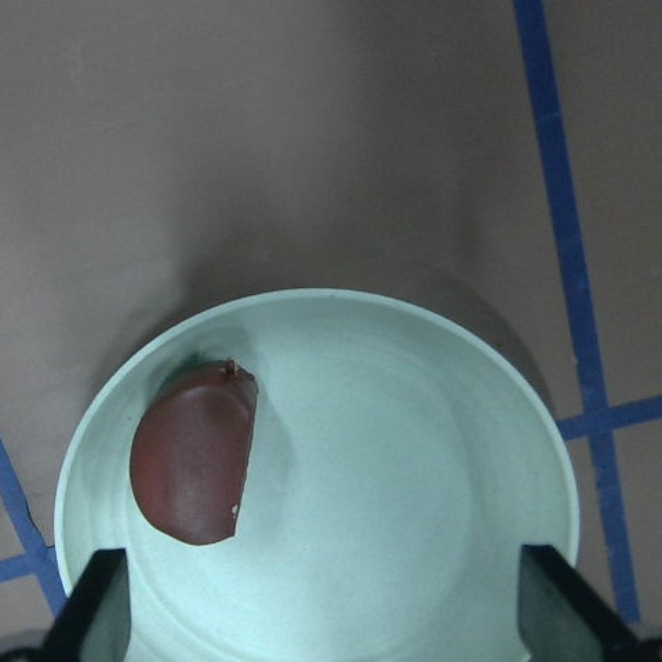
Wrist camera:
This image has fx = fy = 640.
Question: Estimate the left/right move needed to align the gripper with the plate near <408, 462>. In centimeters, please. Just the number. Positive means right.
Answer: 4

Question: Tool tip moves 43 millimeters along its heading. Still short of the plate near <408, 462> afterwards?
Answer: yes

